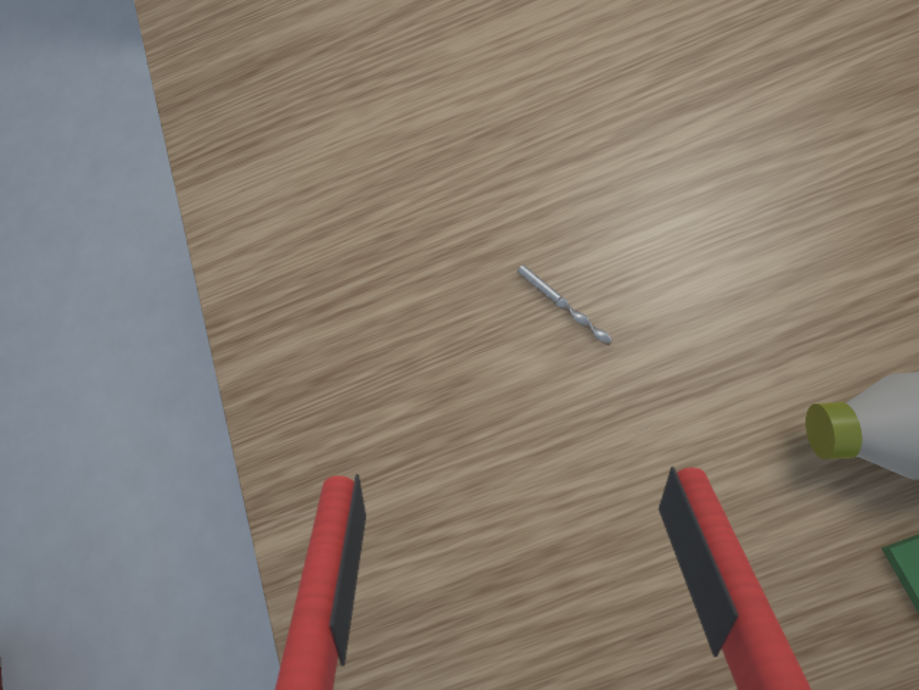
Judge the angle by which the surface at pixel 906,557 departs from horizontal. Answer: 1 degree.
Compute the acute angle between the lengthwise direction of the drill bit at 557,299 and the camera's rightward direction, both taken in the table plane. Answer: 45 degrees.
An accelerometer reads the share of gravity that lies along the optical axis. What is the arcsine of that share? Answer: 72 degrees.
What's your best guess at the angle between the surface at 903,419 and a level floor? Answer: 29 degrees.
